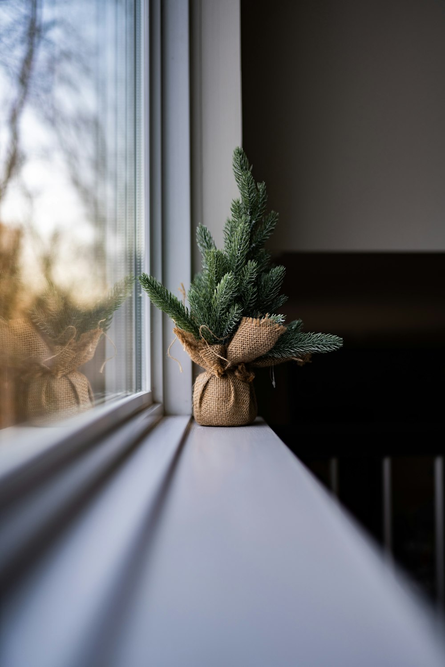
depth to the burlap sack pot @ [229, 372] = 61 centimeters
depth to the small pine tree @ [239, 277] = 59 centimeters
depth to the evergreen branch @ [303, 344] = 58 centimeters
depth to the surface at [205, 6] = 72 centimeters
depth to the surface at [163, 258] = 70 centimeters
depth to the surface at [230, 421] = 60 centimeters
